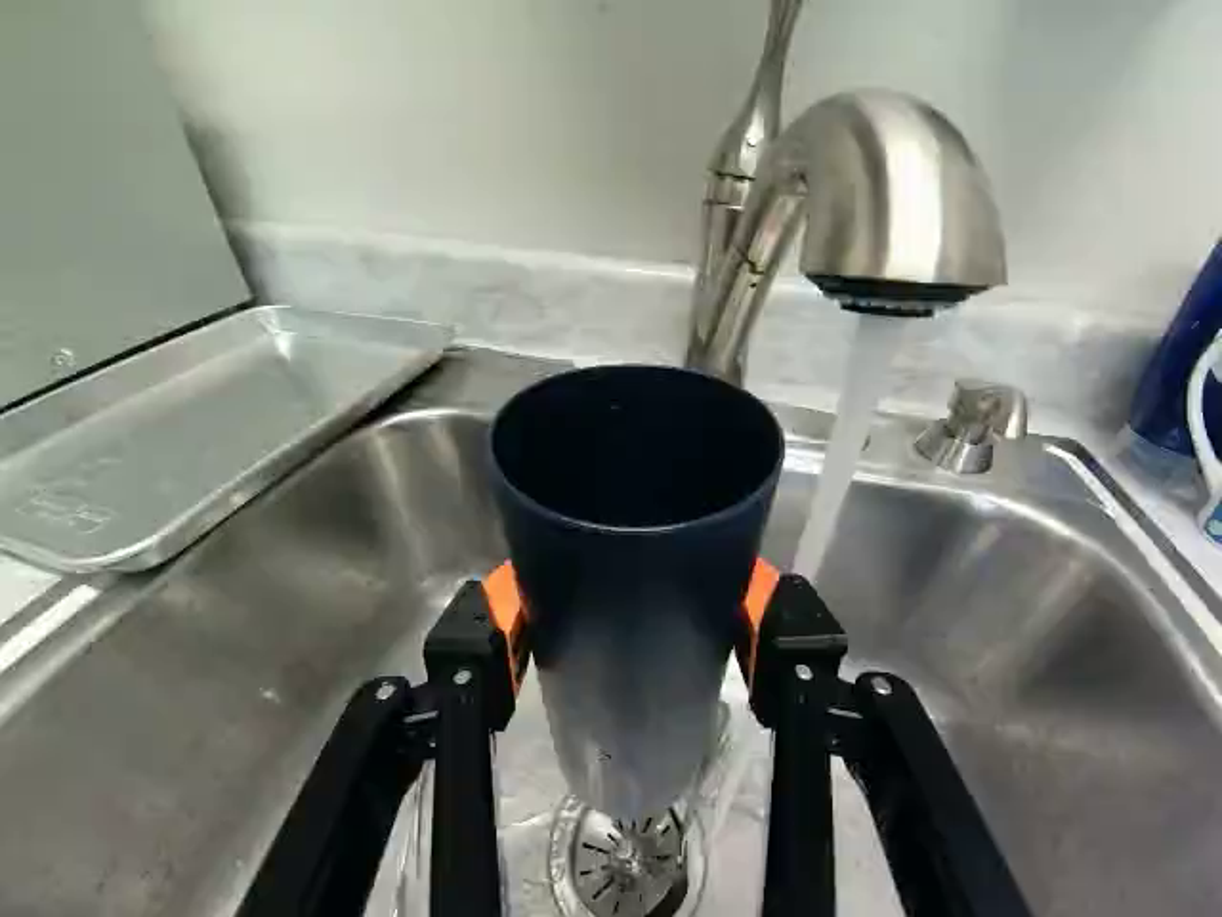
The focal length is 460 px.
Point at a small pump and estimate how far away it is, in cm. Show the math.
Location: (972, 426)
Edge pixels: (947, 470), (1006, 385)
Span in pixels = √((1006 − 947)² + (470 − 385)²) = 103 px
Actual span ≈ 7.0 cm
Distance = focal length × actual span ÷ span in pixels = 460 × 7.0 ÷ 103 = 31.3 cm
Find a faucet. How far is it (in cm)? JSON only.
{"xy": [898, 191], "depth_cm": 11.5}
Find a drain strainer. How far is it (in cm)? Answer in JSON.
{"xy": [629, 866], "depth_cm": 32.4}
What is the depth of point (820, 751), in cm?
10.3
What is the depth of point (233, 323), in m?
0.447
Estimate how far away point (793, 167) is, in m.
0.171
